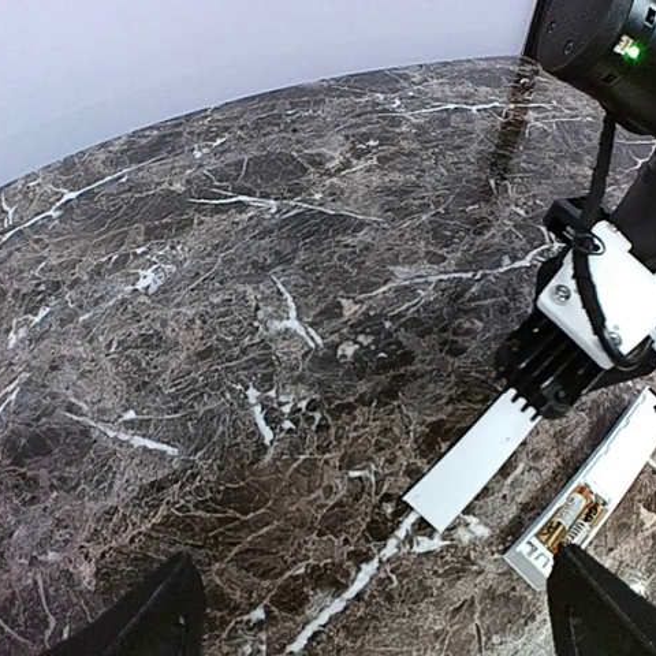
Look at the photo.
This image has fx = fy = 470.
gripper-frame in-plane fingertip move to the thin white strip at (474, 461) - right: 2 in / down: 3 in
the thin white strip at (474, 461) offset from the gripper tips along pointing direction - 6 in
